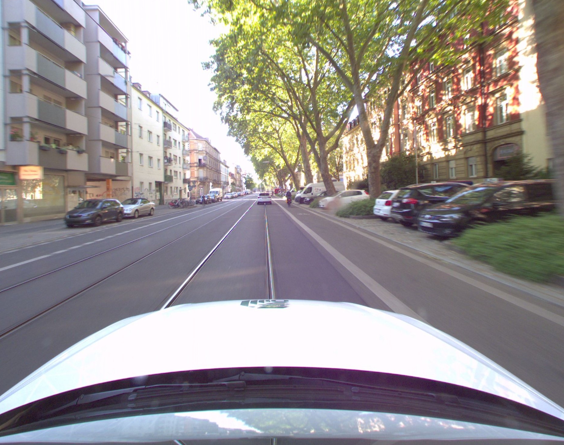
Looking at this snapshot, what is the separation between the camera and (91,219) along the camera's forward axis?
14820 mm

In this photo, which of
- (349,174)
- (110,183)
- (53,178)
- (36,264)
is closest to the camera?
(36,264)

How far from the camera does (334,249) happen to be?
788 cm

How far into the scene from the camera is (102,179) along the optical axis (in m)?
26.2

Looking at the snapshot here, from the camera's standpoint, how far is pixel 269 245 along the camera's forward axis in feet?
27.2

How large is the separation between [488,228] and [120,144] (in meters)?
28.8

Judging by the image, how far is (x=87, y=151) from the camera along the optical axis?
23.1 meters

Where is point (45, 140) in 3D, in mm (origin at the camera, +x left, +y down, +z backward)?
(17882, -6060, -20384)

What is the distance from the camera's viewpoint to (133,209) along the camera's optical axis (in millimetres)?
19790

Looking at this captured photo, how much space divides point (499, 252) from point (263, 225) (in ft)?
28.4

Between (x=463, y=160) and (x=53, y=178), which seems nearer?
(x=53, y=178)

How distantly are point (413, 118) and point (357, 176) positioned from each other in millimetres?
21137

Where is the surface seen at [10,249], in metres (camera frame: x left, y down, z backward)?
(9.16, 0.91, -9.43)

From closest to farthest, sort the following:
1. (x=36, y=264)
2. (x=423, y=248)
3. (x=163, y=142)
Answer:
(x=36, y=264) < (x=423, y=248) < (x=163, y=142)

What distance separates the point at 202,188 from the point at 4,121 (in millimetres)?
58479

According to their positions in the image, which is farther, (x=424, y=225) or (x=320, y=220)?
(x=320, y=220)

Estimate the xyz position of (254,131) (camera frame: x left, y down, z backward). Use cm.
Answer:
(363, -1171, -3682)

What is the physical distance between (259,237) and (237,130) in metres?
35.8

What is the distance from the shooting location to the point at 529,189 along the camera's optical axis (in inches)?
340

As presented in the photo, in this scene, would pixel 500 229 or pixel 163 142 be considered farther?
pixel 163 142

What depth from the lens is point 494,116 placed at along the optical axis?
21860 millimetres

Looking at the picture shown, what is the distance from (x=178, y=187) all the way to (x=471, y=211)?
48554mm

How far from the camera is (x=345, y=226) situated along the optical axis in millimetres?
13081
